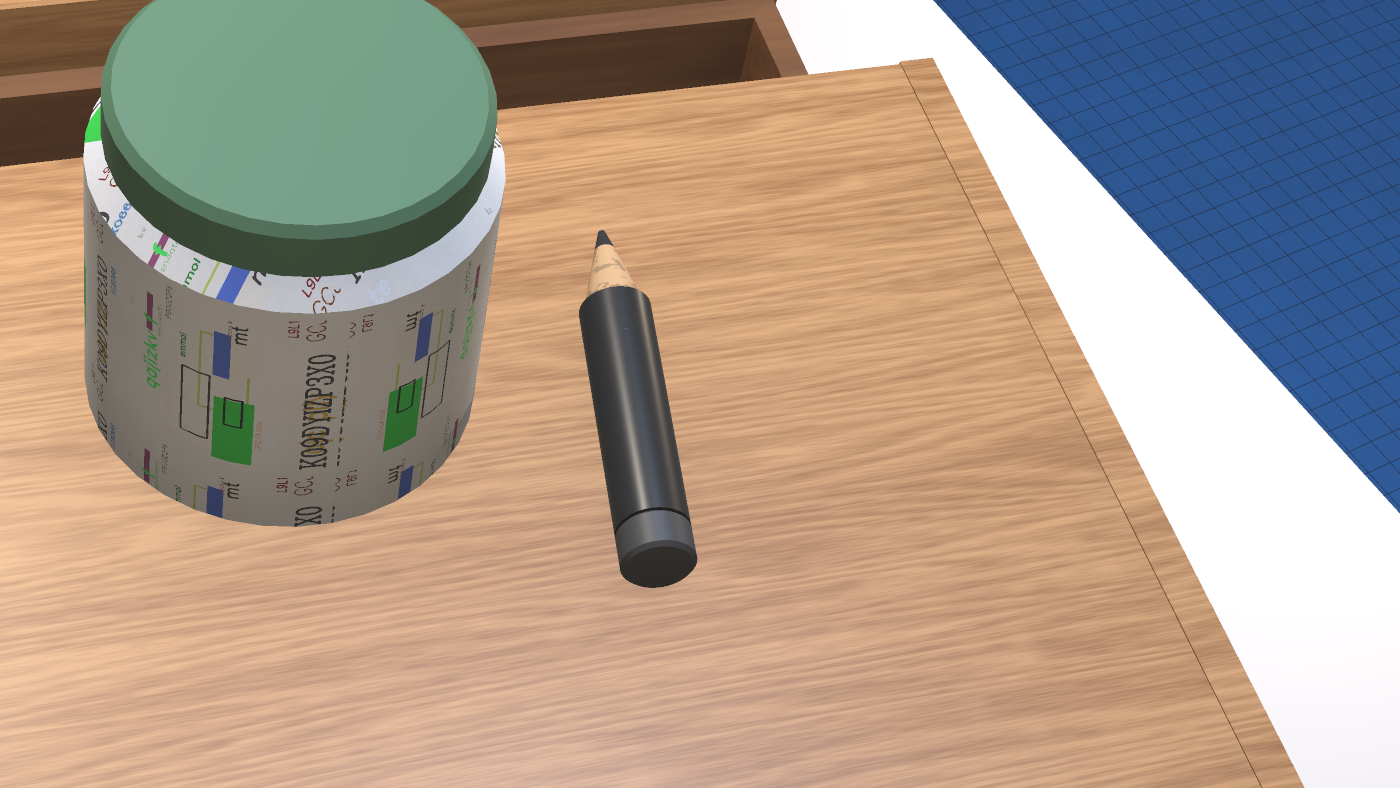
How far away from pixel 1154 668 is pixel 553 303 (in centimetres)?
16.7

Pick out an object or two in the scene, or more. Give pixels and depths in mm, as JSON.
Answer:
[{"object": "jar", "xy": [288, 251], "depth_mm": 583}]

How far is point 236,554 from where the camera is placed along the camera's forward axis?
645 mm

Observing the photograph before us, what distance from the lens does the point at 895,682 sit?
65.0cm

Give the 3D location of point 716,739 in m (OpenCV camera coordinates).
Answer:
(0.004, 0.074, 0.633)

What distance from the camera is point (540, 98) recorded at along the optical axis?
83.7 centimetres

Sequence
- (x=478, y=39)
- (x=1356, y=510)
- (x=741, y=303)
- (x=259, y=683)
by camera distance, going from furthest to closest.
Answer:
1. (x=1356, y=510)
2. (x=478, y=39)
3. (x=741, y=303)
4. (x=259, y=683)

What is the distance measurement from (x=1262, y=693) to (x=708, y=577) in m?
0.614

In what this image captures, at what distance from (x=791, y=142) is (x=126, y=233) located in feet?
0.702

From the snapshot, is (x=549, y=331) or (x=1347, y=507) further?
(x=1347, y=507)

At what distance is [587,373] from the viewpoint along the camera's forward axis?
2.279 feet

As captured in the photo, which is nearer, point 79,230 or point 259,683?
point 259,683

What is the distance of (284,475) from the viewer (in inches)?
24.85

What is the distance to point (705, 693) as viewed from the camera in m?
0.641

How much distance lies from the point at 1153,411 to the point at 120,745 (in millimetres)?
780

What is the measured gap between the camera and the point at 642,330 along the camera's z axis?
2.244 ft

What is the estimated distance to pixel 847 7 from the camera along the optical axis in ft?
4.792

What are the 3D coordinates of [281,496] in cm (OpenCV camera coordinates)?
(-9.0, 2.2, 63.7)
